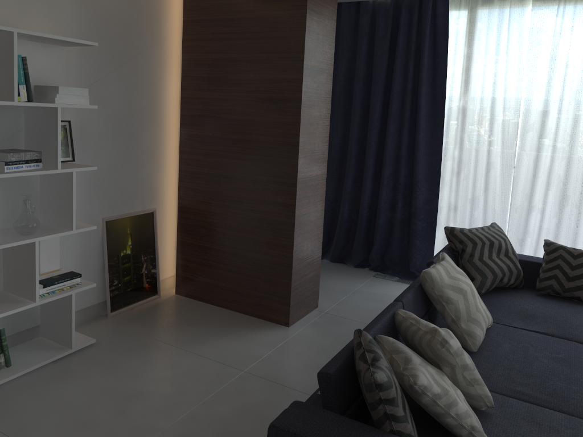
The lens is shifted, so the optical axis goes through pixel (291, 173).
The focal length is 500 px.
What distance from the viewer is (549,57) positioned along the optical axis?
4.09m

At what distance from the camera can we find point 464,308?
8.58 feet

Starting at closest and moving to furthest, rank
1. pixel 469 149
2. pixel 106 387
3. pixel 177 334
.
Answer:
pixel 106 387 < pixel 177 334 < pixel 469 149

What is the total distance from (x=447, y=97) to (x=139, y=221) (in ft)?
9.34

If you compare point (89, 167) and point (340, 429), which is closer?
point (340, 429)

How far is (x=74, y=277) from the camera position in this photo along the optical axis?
2968mm

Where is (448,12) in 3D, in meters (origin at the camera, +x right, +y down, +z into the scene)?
(1.36, -1.40, 4.37)

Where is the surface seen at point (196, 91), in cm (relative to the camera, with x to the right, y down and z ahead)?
(-71, -61, 373)

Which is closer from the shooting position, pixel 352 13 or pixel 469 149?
pixel 469 149

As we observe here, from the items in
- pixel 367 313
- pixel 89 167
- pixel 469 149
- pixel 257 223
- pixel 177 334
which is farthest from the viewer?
pixel 469 149

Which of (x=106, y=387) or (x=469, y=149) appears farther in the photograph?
(x=469, y=149)

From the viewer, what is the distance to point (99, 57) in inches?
129

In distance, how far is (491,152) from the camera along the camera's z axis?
431 centimetres

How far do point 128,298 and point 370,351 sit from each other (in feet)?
7.84

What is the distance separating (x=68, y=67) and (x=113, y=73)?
346 millimetres

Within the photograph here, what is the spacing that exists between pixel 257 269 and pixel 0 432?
1.77 metres

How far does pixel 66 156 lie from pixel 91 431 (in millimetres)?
1586

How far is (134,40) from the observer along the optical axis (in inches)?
138

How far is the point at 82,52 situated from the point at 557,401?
318cm

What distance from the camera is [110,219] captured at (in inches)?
137

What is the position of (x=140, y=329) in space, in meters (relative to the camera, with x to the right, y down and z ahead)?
(-1.00, 1.03, 3.33)

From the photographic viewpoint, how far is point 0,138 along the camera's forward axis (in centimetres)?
277

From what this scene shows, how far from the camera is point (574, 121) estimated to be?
399 cm
